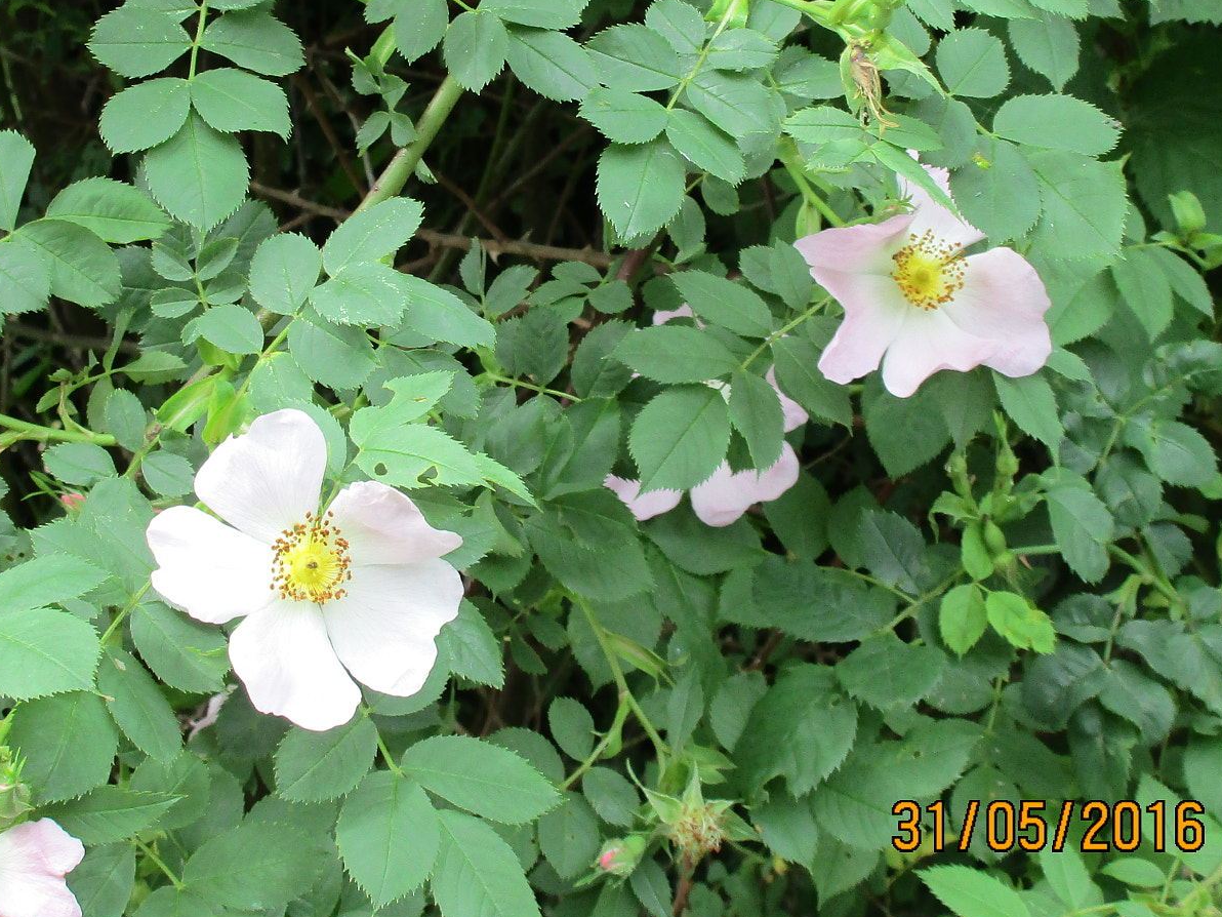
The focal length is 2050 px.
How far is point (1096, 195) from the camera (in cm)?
36.8
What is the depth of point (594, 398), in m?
0.41
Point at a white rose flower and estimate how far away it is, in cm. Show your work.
Pixel: (307, 576)
Endpoints: (201, 471), (419, 685)
Span in pixels = √((419 - 201)² + (685 - 471)²) = 305 px
True span ≈ 4.8 cm
Depth = focal length · true span / span in pixels = 2050 · 4.8 / 305 = 32.3 cm
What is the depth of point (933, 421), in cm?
41.0
